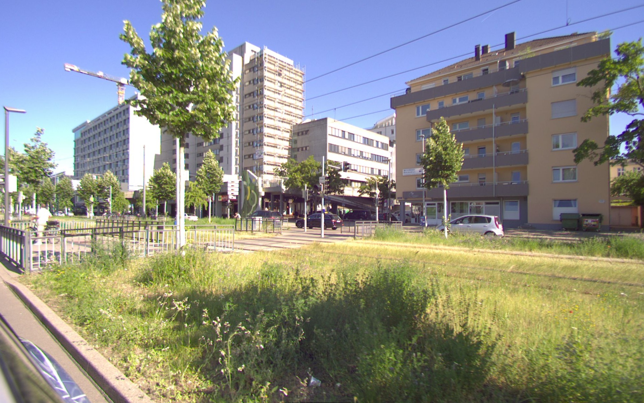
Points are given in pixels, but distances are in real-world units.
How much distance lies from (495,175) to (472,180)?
2.17 m

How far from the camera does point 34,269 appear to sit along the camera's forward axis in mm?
7327

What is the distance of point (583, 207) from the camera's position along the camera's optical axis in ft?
91.1

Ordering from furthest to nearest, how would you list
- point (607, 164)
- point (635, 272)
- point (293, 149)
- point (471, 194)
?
point (293, 149)
point (471, 194)
point (607, 164)
point (635, 272)

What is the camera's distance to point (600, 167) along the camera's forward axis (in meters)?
27.1

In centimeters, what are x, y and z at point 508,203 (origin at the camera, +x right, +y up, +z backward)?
(1916, -28, -3346)

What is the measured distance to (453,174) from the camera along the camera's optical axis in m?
17.6

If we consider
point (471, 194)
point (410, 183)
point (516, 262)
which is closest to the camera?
point (516, 262)

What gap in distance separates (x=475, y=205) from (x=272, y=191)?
2906 centimetres

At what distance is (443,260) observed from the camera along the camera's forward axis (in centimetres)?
983

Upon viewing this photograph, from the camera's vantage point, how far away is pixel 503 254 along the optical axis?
435 inches

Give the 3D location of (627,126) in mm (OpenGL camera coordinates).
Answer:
(21112, 4887, -22799)

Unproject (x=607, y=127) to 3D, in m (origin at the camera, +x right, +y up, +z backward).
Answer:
(23.35, 5.66, -26.88)

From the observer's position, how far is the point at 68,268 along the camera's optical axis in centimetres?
739

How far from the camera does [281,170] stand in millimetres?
62235

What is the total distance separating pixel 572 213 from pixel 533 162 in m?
5.41

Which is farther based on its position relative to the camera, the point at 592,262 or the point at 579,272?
the point at 592,262

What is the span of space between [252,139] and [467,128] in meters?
50.6

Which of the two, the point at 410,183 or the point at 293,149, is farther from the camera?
the point at 293,149

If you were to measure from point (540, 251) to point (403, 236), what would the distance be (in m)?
5.98

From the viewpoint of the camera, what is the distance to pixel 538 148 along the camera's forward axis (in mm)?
29934

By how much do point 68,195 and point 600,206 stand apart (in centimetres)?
7459

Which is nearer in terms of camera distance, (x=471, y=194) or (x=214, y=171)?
(x=214, y=171)
